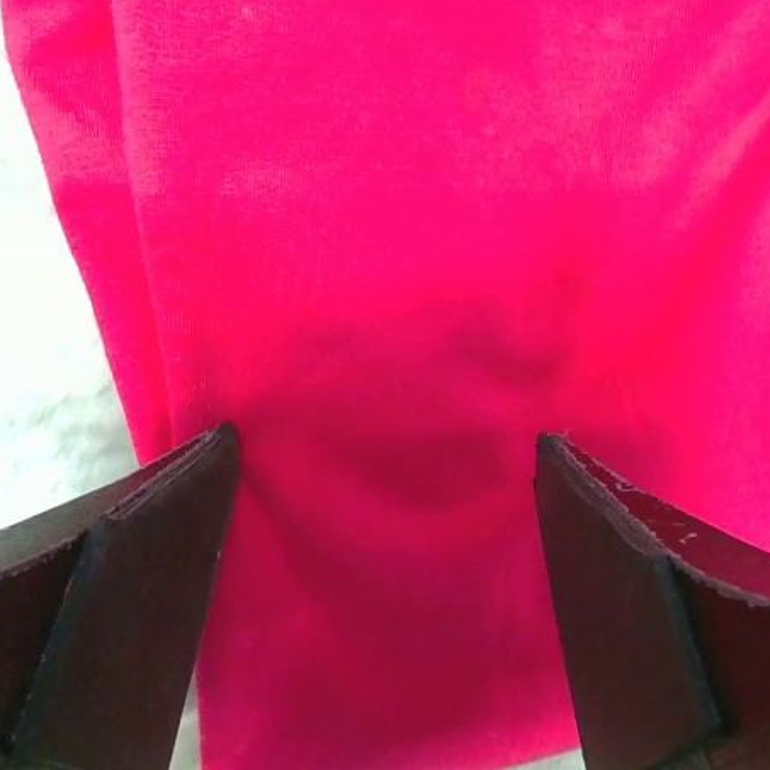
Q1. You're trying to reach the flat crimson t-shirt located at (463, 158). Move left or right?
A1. Right

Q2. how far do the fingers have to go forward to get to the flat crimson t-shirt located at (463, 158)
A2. 1.8 in

